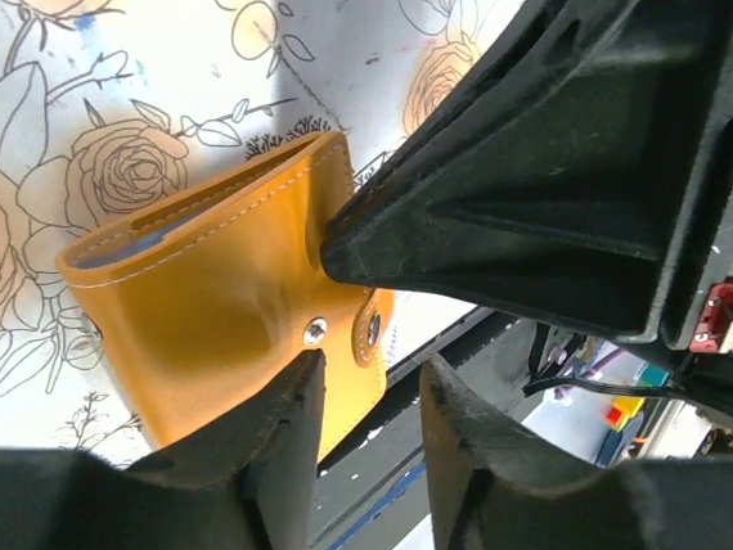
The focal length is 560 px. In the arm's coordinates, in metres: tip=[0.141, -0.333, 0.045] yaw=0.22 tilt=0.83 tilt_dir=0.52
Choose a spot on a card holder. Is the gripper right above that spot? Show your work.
Card holder: pixel (205, 292)
Spot straight below the gripper: (321, 329)
Offset right in the image: about -0.032 m
Offset up in the image: about 0.031 m
Image right, in the arm's axes = (cos(yaw), sin(yaw)) = (cos(0.22), sin(0.22)) = (0.976, 0.218)
Image up, in the arm's axes = (-sin(yaw), cos(yaw)) = (-0.218, 0.976)
Move = offset right * image right + offset up * image up = -0.032 * (0.976, 0.218) + 0.031 * (-0.218, 0.976) = (-0.038, 0.023) m
Goal = tip + move = (0.141, -0.333) + (-0.038, 0.023) = (0.103, -0.310) m
Length of the move = sqrt((-0.038)^2 + 0.023^2) = 0.044 m
Lined up (within 0.02 m)? 0.044 >= 0.02, so no
